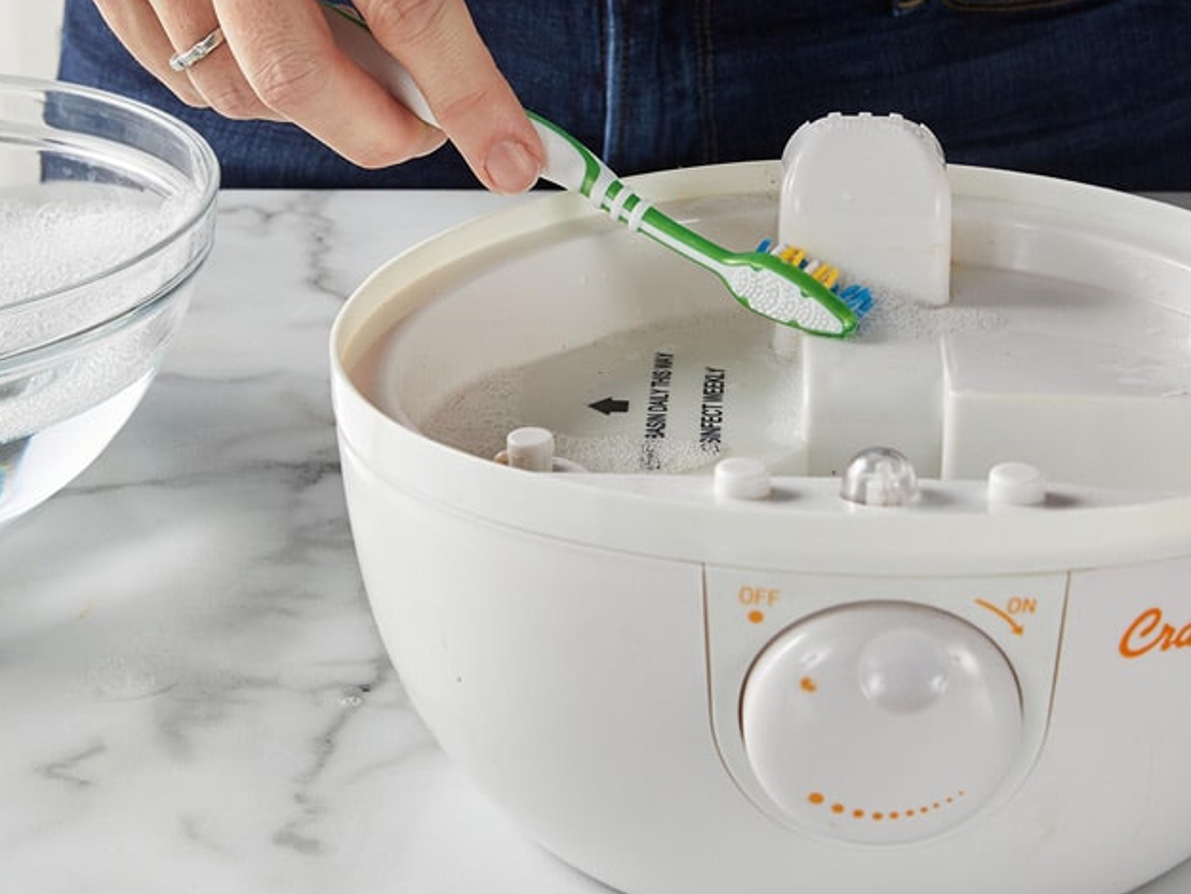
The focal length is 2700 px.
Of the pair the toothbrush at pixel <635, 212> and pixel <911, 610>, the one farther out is the toothbrush at pixel <635, 212>.
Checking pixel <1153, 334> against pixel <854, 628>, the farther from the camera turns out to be pixel <1153, 334>.
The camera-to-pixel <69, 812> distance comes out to 60 cm.
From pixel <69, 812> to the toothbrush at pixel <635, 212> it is 19 cm.
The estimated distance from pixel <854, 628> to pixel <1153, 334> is 15 cm.
